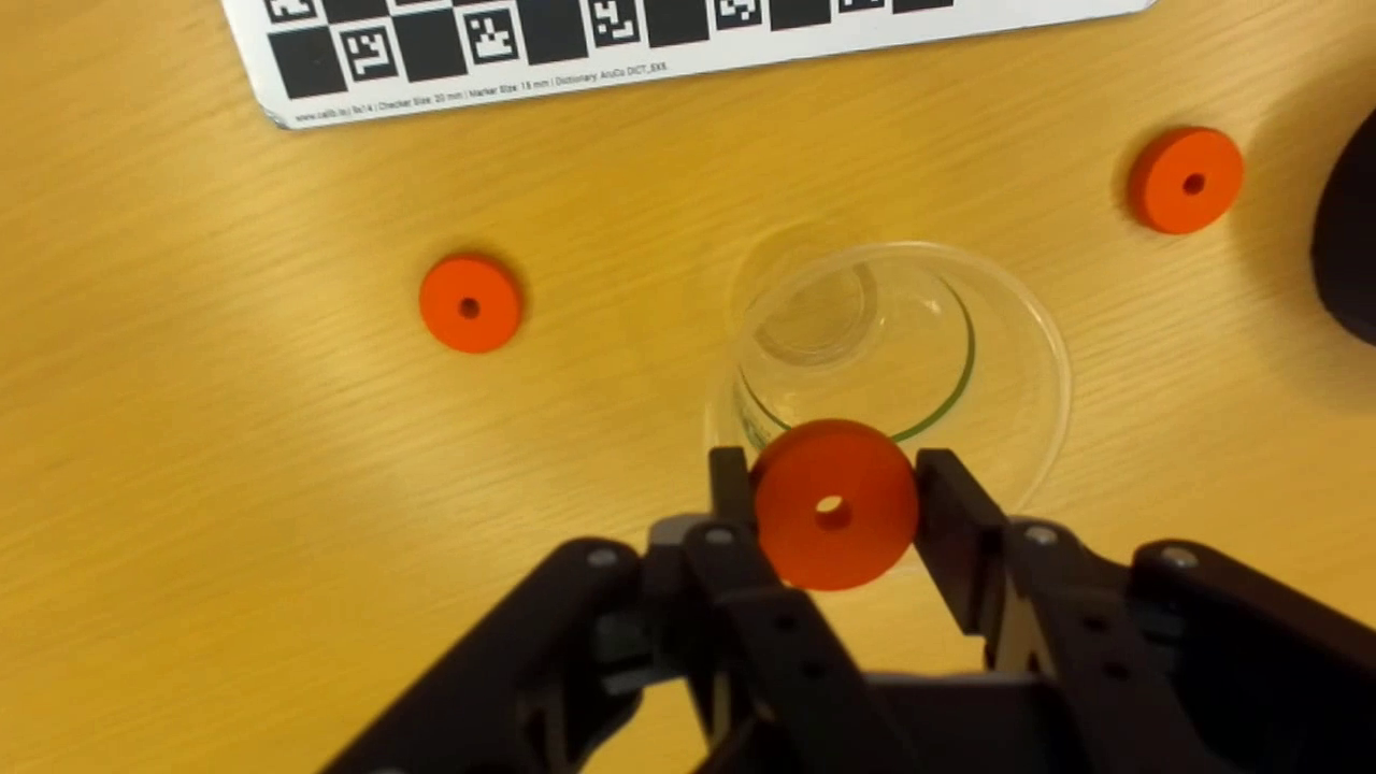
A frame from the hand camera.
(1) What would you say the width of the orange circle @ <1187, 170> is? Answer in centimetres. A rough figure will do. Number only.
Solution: 4
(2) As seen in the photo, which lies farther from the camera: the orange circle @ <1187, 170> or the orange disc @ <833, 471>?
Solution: orange circle
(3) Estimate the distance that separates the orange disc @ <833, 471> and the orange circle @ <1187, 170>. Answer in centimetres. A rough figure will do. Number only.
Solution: 20
